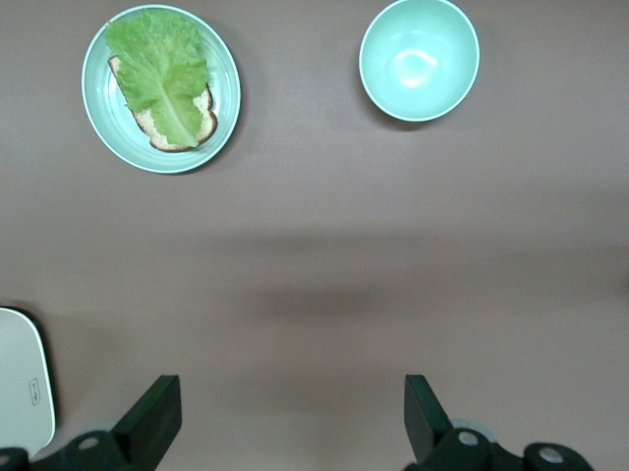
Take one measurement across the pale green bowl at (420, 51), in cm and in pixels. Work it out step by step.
Physical size ≈ 13.4 cm
Edge pixels: (359, 60), (479, 60)
Apparent size = 479 − 359 = 120 px
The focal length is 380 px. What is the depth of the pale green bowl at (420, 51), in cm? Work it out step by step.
Depth = focal length × physical size / apparent size = 380 × 13.4 / 120 = 42.4 cm
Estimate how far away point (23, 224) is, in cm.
53.4
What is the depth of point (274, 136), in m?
0.500
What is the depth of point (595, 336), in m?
0.543
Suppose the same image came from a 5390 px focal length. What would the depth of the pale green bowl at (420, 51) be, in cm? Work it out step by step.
Depth = focal length × physical size / apparent size = 5390 × 13.4 / 120 = 601.9 cm
